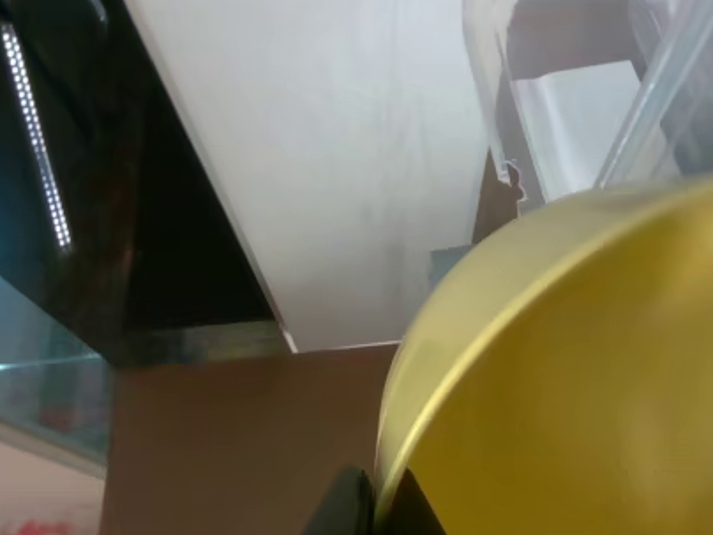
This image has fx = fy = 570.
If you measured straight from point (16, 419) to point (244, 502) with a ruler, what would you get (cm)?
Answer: 79.9 centimetres
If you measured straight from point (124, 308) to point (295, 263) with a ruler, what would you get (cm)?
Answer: 49.5 centimetres
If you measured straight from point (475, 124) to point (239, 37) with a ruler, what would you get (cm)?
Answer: 30.8 centimetres
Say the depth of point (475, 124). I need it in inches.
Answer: 28.9 inches
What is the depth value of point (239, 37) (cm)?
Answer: 60.5 centimetres
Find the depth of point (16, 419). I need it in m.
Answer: 1.568 metres
